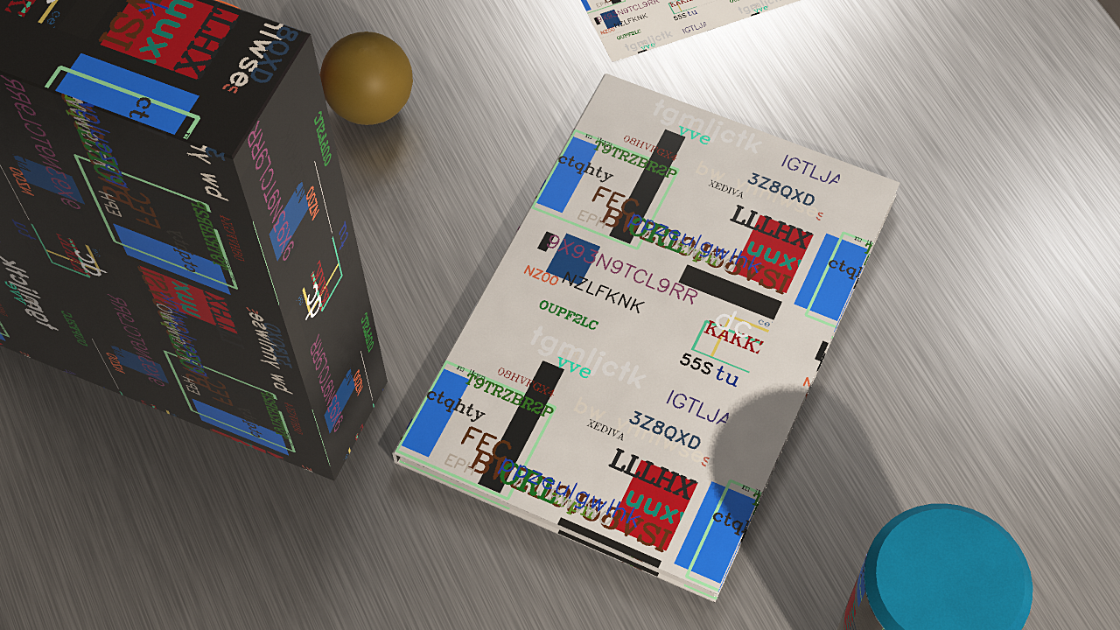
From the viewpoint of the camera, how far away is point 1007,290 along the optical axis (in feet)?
2.919

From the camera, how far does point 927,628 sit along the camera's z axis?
2.229ft

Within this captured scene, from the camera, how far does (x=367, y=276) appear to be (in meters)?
0.898

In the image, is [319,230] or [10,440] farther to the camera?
[10,440]

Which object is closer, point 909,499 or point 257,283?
point 257,283

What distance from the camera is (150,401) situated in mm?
856

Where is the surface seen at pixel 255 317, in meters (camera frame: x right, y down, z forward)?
(-0.123, 0.001, 0.709)

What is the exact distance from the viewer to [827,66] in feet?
3.140

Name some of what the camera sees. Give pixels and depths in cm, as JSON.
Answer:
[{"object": "ball", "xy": [366, 78], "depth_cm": 90.3}]

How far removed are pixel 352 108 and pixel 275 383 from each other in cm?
20.2

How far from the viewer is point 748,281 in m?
0.880

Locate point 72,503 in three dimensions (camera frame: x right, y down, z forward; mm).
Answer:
(-233, 90, 840)

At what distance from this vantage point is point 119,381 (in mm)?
851

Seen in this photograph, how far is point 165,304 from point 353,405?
12.3 cm

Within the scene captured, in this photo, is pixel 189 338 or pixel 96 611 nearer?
pixel 189 338

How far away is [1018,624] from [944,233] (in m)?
0.277

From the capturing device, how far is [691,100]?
948 millimetres

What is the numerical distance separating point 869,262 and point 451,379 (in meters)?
0.223
